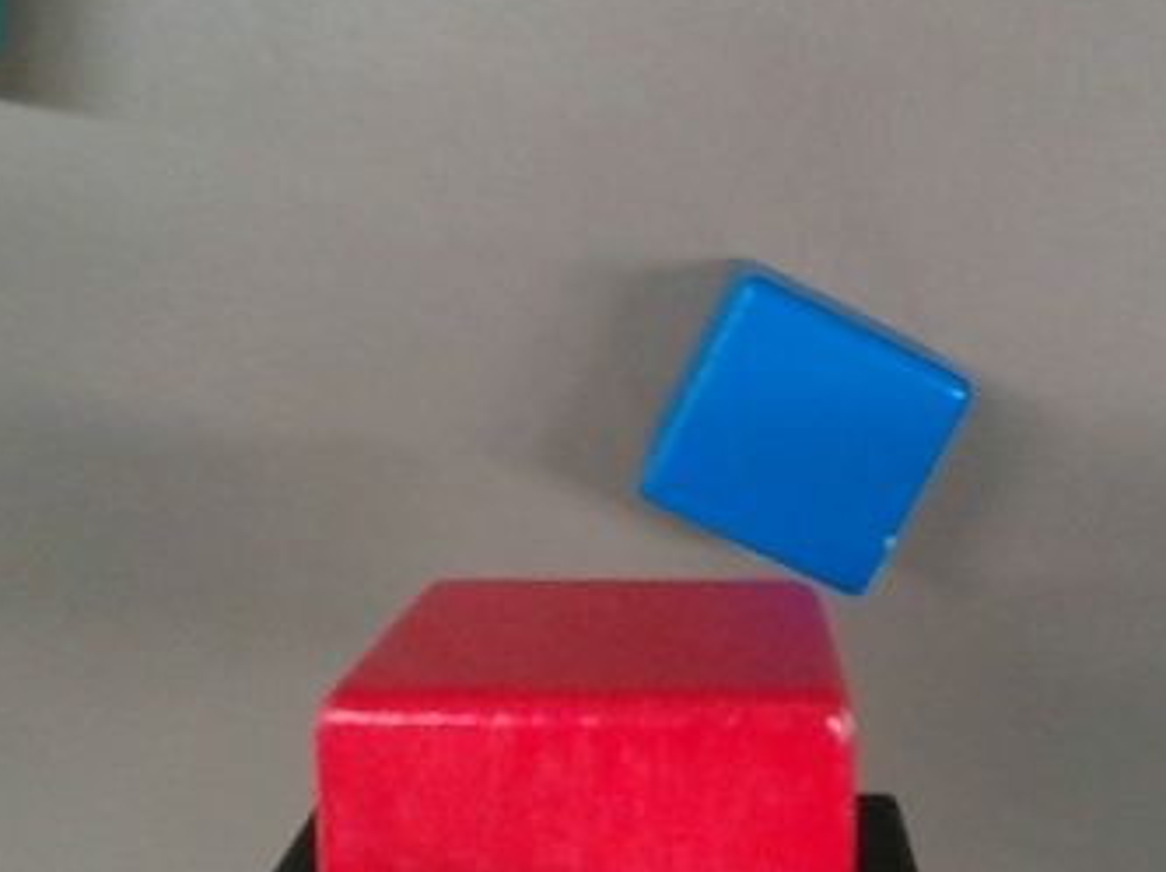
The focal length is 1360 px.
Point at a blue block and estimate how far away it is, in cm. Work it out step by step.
Position in the image: (814, 421)
Opposite edges: (689, 375), (920, 491)
Size in the image = sqrt((920 - 689)^2 + (491 - 375)^2) = 258 px
Physical size: about 5.1 cm
Distance = focal length * physical size / size in the image = 1360 * 5.1 / 258 = 26.9 cm
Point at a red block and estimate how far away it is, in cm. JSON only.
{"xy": [586, 782], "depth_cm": 12.5}
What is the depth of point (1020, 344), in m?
0.309
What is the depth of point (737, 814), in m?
0.125
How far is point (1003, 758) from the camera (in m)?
0.325
